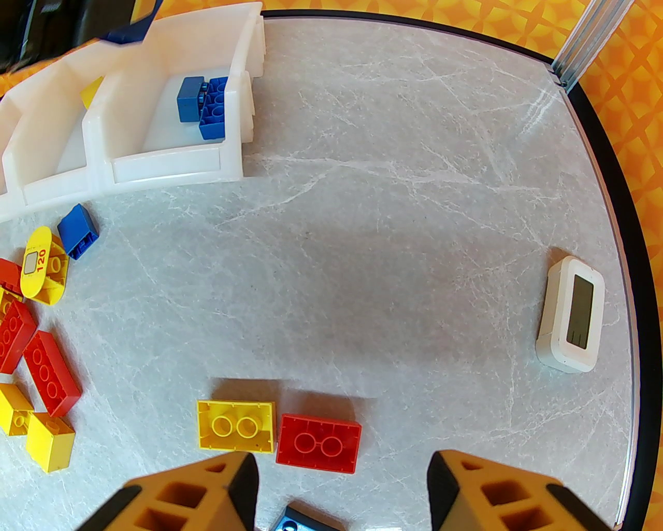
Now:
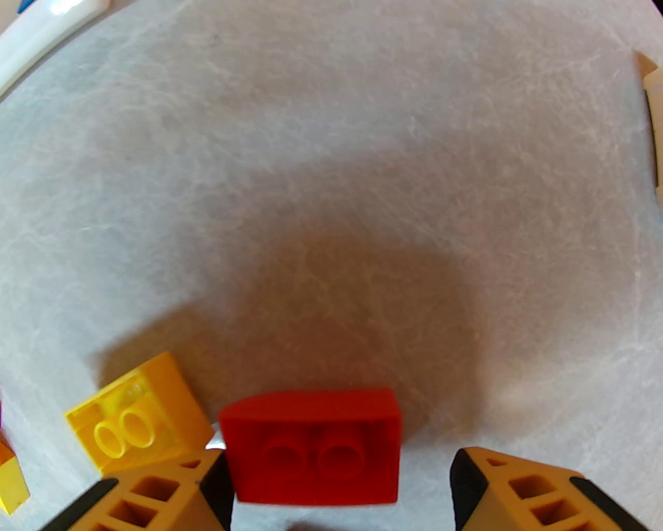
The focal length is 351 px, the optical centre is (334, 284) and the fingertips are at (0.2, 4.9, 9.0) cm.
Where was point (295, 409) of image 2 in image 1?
[318, 420]
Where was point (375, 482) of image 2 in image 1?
[347, 460]
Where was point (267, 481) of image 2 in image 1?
[297, 453]
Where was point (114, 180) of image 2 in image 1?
[241, 295]
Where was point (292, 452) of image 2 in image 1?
[310, 439]
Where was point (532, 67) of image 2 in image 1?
[463, 275]
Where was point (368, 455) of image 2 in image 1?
[344, 445]
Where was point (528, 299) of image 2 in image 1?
[435, 394]
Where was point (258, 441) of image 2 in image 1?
[300, 430]
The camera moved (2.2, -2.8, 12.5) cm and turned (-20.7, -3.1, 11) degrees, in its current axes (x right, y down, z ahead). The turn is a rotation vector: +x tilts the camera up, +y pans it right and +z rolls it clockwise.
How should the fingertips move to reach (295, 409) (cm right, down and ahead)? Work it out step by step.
Match in image 1: (318, 420)
Lens distortion: too large to triangulate
Depth ≈ 9.1 cm
Right of the camera ≈ -1.1 cm
Down from the camera ≈ 3.4 cm
From the fingertips = (right, down, depth) - fingertips = (-1.1, 3.4, 9.1) - (0.2, 4.9, 9.0) = (-1.3, -1.5, 0.1) cm
Between the fingers? maybe
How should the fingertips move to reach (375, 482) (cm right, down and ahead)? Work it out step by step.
Match in image 1: (347, 460)
Lens distortion: small
Corrected for the turn = (347, 460) rotated by (20.7, 3.1, -11) degrees = (383, 315)
Shift in y = 315 - 482 = -167 px
Pixels from centre = 315 - 284 = 31 px
Depth = (focal length × move down - pixels from centre × move ahead) / shift = (351 × (-2.8) - 31 × 12.5) / (-167) = (-982.8 - 387.5) / (-167) = -1370.3 / (-167) = 8.2 cm
Right of the camera ≈ 1.1 cm
Down from the camera ≈ 5.3 cm
From the fingertips = (right, down, depth) - fingertips = (1.1, 5.3, 8.2) - (0.2, 4.9, 9.0) = (0.9, 0.4, -0.8) cm
Between the fingers? yes
